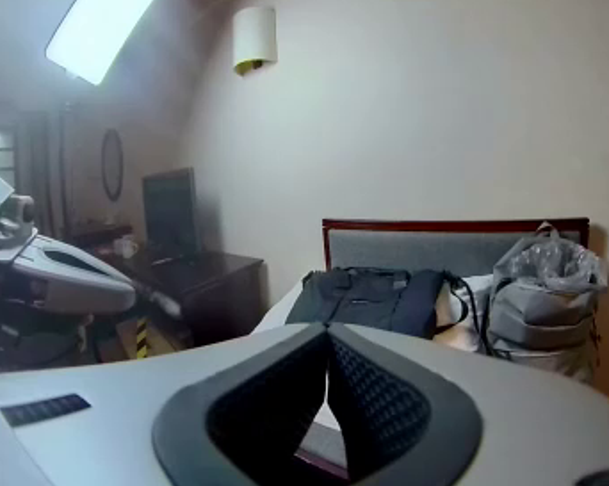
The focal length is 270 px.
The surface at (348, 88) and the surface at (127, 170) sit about 241.2 centimeters from each other.
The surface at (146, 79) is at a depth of 180.7 centimeters.
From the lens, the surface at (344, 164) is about 97.0 centimeters away.
